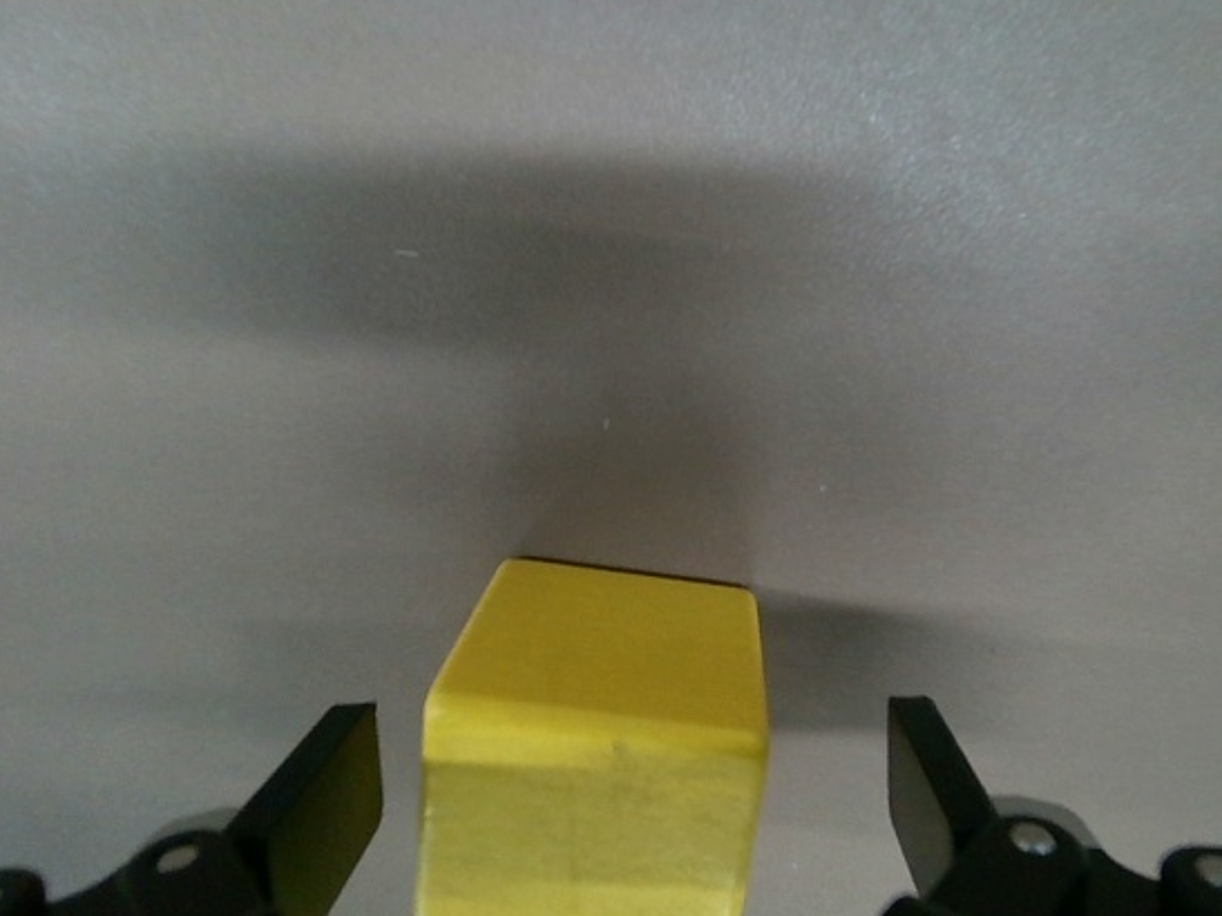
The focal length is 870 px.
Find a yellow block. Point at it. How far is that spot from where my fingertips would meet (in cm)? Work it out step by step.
Where the fingertips would meet: pixel (634, 716), depth ≈ 16.4 cm
Yellow block: pixel (593, 720), depth ≈ 12.2 cm
Forward = object depth − fingertip depth = 12.2 − 16.4 = -4.2 cm
Right of the fingertips ≈ -0.3 cm
Down from the fingertips ≈ -1.5 cm
Distance = √(forward² + right² + down²) = √((-4.2)² + (-0.3)² + (-1.5)²) = 4.5 cm
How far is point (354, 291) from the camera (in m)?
0.154
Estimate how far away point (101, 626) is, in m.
0.172
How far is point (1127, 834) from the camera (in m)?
0.176
